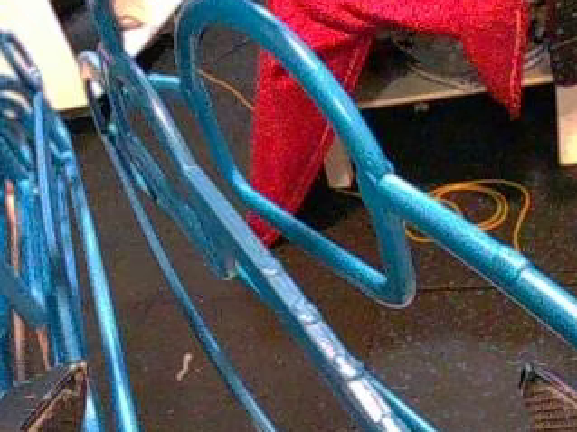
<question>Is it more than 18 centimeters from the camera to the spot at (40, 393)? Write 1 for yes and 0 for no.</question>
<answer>0</answer>
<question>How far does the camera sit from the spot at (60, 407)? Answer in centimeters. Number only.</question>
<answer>9</answer>
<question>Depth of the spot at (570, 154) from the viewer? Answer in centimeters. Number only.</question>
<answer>135</answer>
